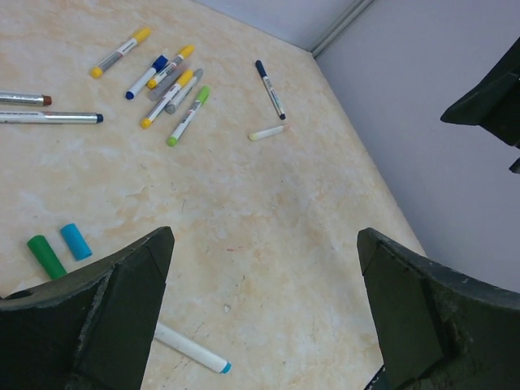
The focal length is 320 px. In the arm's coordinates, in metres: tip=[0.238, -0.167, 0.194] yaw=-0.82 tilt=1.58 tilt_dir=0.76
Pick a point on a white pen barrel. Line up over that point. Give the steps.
White pen barrel: pixel (165, 335)
Where the gripper would land: (132, 332)
Offset right in the image: about 0.027 m
Offset up in the image: about 0.002 m
Image right, in the arm's axes = (cos(yaw), sin(yaw)) = (cos(-0.82), sin(-0.82)) = (0.682, -0.731)
Image up, in the arm's axes = (-sin(yaw), cos(yaw)) = (0.731, 0.682)
Move = offset right * image right + offset up * image up = 0.027 * (0.682, -0.731) + 0.002 * (0.731, 0.682) = (0.020, -0.018) m
Target = tip + move = (0.238, -0.167) + (0.020, -0.018) = (0.258, -0.185) m
Length of the move = sqrt(0.020^2 + (-0.018)^2) = 0.027 m
Lined up already (within 0.02 m)? 0.027 >= 0.02, so no
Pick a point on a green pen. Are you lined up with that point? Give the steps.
Green pen: pixel (203, 95)
Where the gripper would land: (132, 332)
Offset right in the image: about 0.004 m
Offset up in the image: about 0.328 m
Image right, in the arm's axes = (cos(yaw), sin(yaw)) = (cos(-0.82), sin(-0.82)) = (0.682, -0.731)
Image up, in the arm's axes = (-sin(yaw), cos(yaw)) = (0.731, 0.682)
Move = offset right * image right + offset up * image up = 0.004 * (0.682, -0.731) + 0.328 * (0.731, 0.682) = (0.242, 0.221) m
Target = tip + move = (0.238, -0.167) + (0.242, 0.221) = (0.480, 0.054) m
Length of the move = sqrt(0.242^2 + 0.221^2) = 0.328 m
Lined up (within 0.02 m)? 0.328 >= 0.02, so no
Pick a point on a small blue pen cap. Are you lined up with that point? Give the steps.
Small blue pen cap: pixel (71, 235)
Where the gripper would land: (132, 332)
Offset right in the image: about -0.074 m
Offset up in the image: about 0.059 m
Image right, in the arm's axes = (cos(yaw), sin(yaw)) = (cos(-0.82), sin(-0.82)) = (0.682, -0.731)
Image up, in the arm's axes = (-sin(yaw), cos(yaw)) = (0.731, 0.682)
Move = offset right * image right + offset up * image up = -0.074 * (0.682, -0.731) + 0.059 * (0.731, 0.682) = (-0.007, 0.094) m
Target = tip + move = (0.238, -0.167) + (-0.007, 0.094) = (0.231, -0.073) m
Length of the move = sqrt((-0.007)^2 + 0.094^2) = 0.094 m
Lined up (within 0.02 m)? 0.094 >= 0.02, so no
